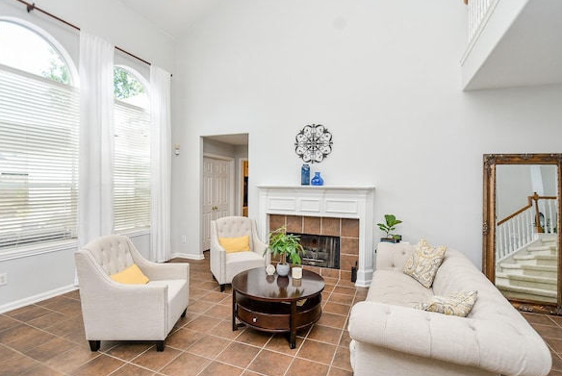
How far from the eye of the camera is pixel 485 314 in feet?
5.35

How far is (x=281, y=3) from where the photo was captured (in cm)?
483

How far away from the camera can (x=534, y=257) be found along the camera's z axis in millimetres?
3506

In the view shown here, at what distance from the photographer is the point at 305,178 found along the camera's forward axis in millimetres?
4505

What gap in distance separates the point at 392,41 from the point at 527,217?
2.87 meters

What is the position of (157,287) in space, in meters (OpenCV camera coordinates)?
(-0.99, 0.79, 2.35)

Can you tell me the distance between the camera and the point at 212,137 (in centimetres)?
562

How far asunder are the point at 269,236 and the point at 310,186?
1.06 meters

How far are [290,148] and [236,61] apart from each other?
6.11 ft

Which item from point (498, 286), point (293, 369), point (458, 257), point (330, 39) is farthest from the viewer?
point (330, 39)

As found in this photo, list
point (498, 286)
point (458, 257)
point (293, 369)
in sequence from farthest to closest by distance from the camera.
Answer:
point (498, 286), point (458, 257), point (293, 369)

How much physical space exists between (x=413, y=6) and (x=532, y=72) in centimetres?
181

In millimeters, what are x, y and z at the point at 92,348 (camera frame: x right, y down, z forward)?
(-1519, 1297, 2372)

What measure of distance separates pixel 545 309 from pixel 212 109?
17.9 ft

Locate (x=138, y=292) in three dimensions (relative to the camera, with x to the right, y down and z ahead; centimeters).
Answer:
(-113, 83, 232)

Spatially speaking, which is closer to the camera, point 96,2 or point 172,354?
point 172,354

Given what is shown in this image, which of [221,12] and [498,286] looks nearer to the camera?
[498,286]

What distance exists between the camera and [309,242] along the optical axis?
15.3 feet

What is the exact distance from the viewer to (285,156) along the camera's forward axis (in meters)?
4.78

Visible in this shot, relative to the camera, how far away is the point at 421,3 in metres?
4.05

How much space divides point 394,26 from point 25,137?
4880 millimetres

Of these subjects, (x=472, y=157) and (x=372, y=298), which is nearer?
(x=372, y=298)

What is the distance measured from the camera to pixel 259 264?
3888 mm
